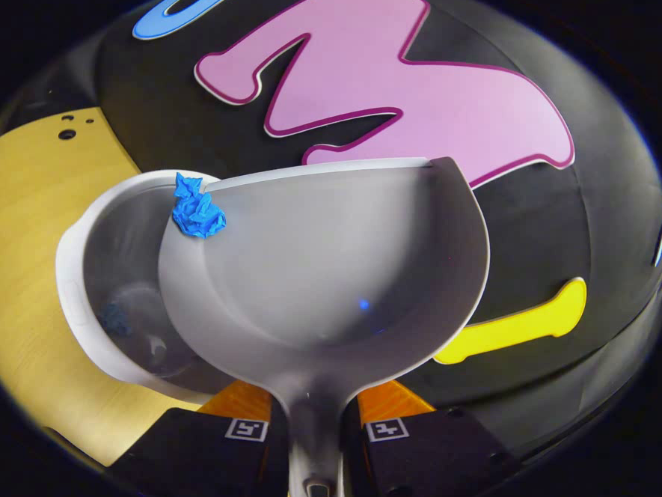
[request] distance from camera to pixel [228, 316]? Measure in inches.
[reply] 5.4 inches.
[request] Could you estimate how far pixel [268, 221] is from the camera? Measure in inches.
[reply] 6.1 inches.
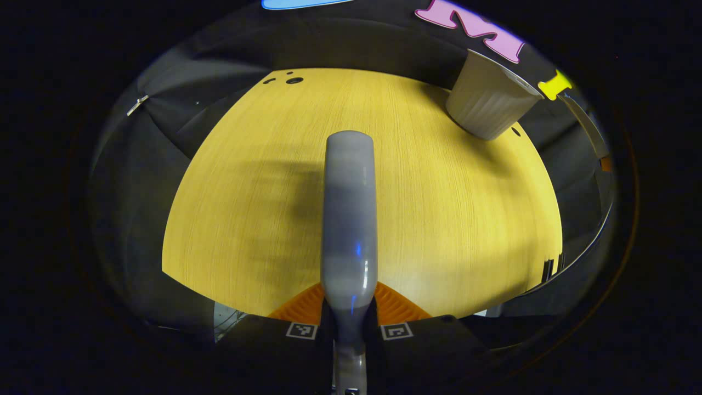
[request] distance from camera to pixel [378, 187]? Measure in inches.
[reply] 9.8 inches.
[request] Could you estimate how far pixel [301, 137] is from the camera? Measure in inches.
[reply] 10.7 inches.
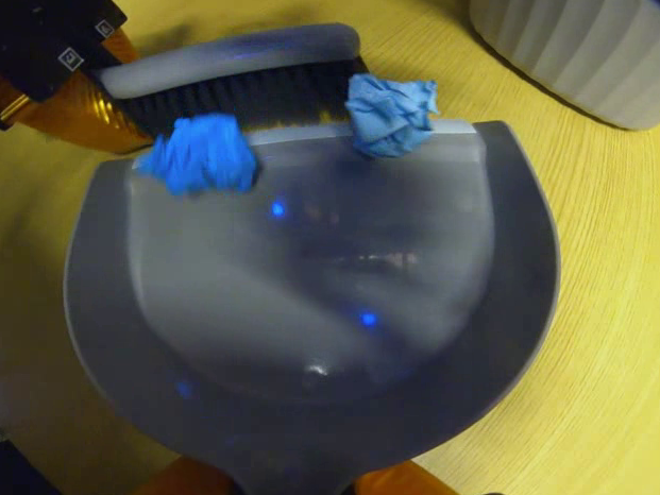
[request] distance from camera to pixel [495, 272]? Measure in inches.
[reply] 5.4 inches.
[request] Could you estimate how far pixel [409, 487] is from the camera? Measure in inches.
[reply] 2.9 inches.
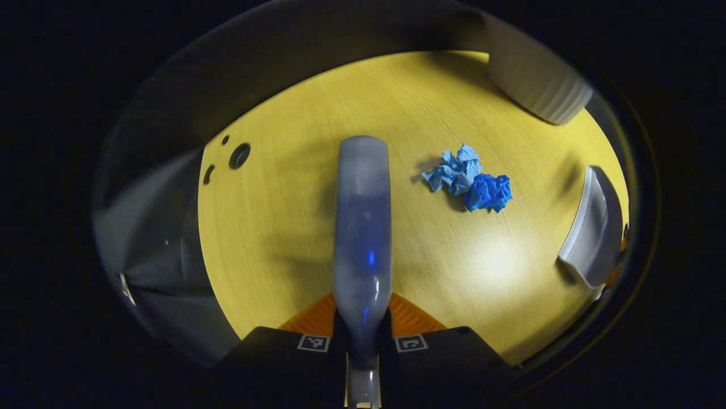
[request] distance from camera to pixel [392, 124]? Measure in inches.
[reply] 7.3 inches.
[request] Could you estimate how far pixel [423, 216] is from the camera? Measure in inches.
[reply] 6.3 inches.
